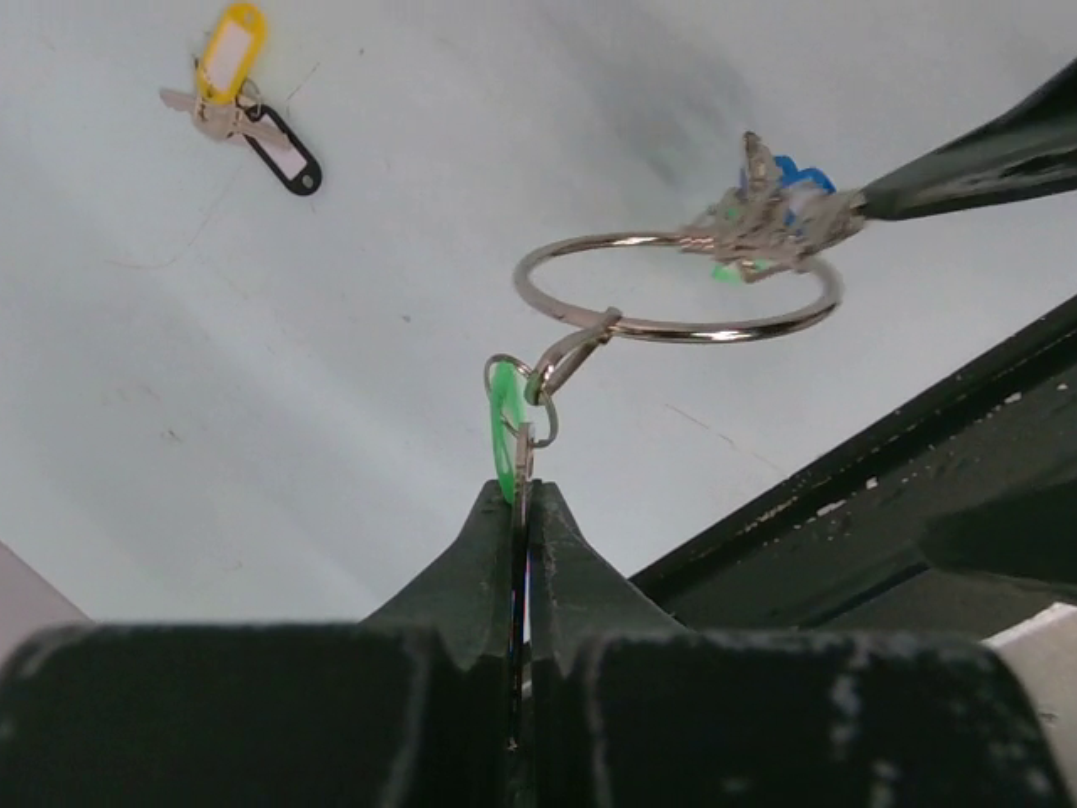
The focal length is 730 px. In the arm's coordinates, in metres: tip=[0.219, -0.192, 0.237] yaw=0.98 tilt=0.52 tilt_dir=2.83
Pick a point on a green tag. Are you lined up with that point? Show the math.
Green tag: at (504, 399)
Going straight down, the gripper lands at: (599, 278)
Gap right in the image ≈ -0.001 m
Gap up in the image ≈ 0.027 m (as if seen from straight overhead; perspective puts the point's pixel below the landing spot)
Image right, in the arm's axes = (cos(yaw), sin(yaw)) = (cos(0.98), sin(0.98)) = (0.557, 0.830)
Image up, in the arm's axes = (-sin(yaw), cos(yaw)) = (-0.830, 0.557)
Move = gap right · image right + gap up · image up = -0.001 · (0.557, 0.830) + 0.027 · (-0.830, 0.557) = (-0.023, 0.014) m
Target = tip + move = (0.219, -0.192) + (-0.023, 0.014) = (0.196, -0.178) m
Length of the move = √((-0.023)² + 0.014²) = 0.027 m
Lined up (within 0.02 m)? 0.027 ≥ 0.02, so no
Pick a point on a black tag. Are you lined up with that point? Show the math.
Black tag: at (297, 169)
Going straight down, the gripper lands at: (599, 278)
Gap right in the image ≈ -0.150 m
Gap up in the image ≈ 0.052 m
Image right, in the arm's axes = (cos(yaw), sin(yaw)) = (cos(0.98), sin(0.98)) = (0.557, 0.830)
Image up, in the arm's axes = (-sin(yaw), cos(yaw)) = (-0.830, 0.557)
Move = gap right · image right + gap up · image up = -0.150 · (0.557, 0.830) + 0.052 · (-0.830, 0.557) = (-0.127, -0.096) m
Target = tip + move = (0.219, -0.192) + (-0.127, -0.096) = (0.092, -0.288) m
Length of the move = √((-0.127)² + (-0.096)²) = 0.159 m
Lined up (within 0.02 m)? 0.159 ≥ 0.02, so no
